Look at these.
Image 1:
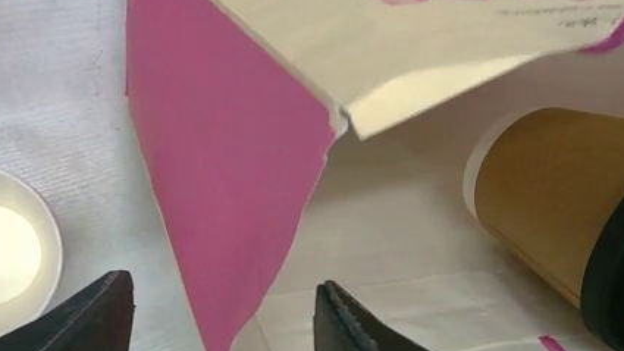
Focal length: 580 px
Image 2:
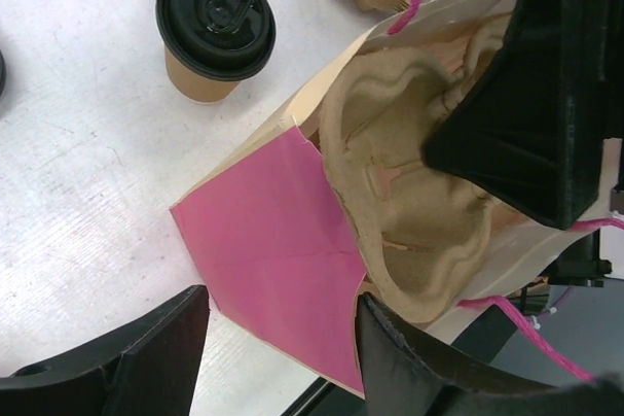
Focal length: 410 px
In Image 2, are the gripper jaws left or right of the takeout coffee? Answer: right
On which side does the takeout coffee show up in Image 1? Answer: right
